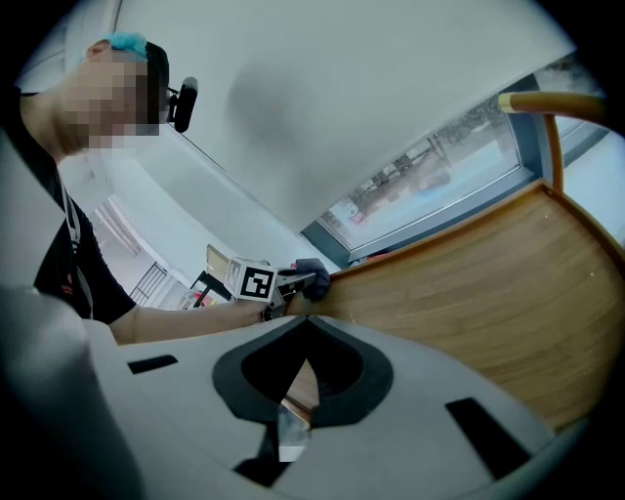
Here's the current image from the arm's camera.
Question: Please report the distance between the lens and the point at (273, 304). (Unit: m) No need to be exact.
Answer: 0.27 meters

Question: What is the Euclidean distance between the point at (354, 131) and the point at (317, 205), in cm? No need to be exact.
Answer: 24 centimeters

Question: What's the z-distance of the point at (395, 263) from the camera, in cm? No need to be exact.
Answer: 25 centimeters

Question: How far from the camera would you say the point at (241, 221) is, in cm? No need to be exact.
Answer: 51 centimeters

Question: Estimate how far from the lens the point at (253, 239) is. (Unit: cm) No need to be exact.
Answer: 52 centimeters

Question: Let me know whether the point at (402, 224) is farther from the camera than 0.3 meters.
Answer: yes

